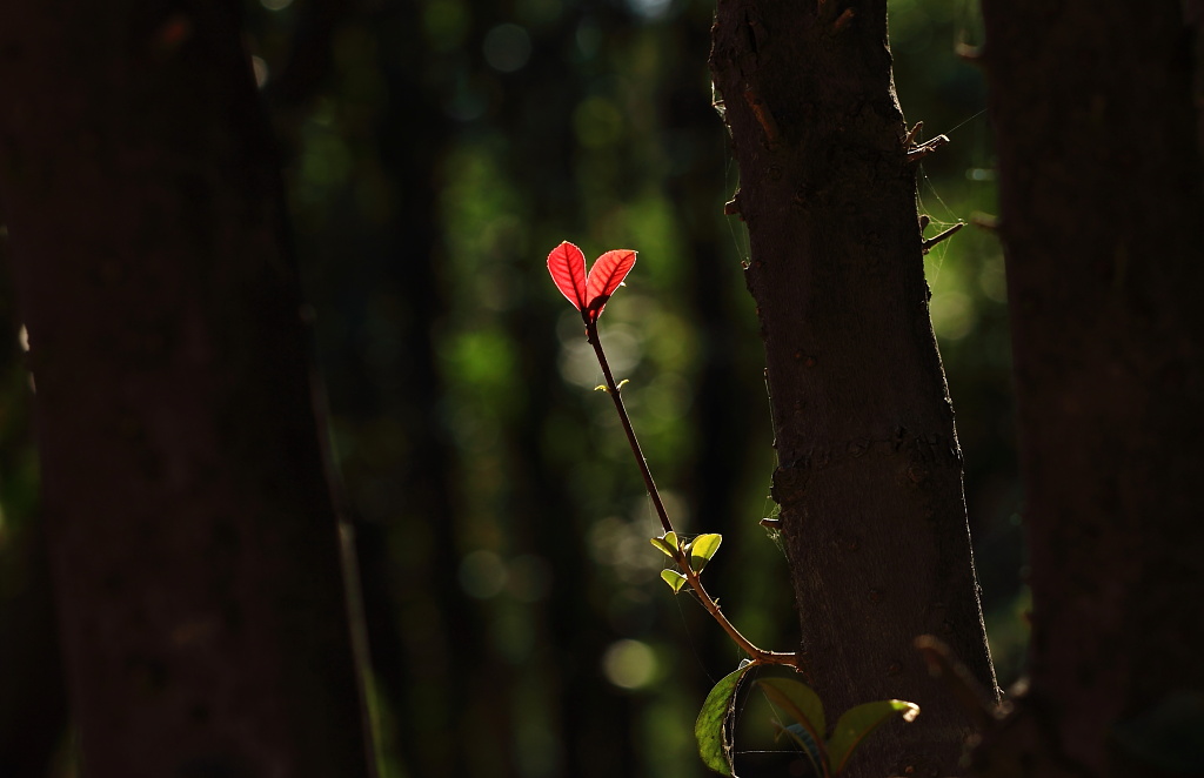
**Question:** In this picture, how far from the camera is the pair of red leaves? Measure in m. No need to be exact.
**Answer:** 0.77m.

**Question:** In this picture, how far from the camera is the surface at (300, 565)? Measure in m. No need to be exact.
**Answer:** 0.59m.

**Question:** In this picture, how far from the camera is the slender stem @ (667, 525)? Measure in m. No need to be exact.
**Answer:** 0.72m.

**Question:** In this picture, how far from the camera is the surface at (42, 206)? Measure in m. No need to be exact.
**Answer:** 0.60m.

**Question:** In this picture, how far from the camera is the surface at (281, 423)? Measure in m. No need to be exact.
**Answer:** 0.60m.

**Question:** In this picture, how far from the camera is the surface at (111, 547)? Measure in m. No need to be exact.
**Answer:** 0.58m.

